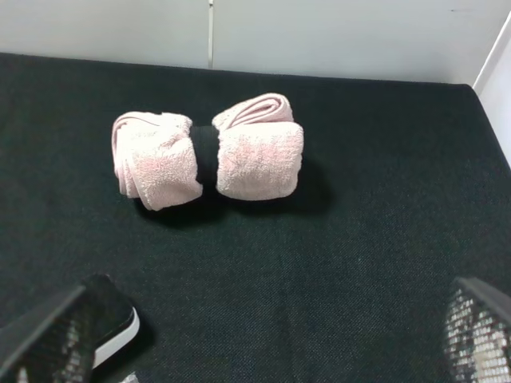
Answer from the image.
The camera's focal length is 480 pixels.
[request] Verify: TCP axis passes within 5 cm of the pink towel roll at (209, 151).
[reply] no
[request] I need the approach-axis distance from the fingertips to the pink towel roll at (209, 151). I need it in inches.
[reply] About 13.3 in, forward only.
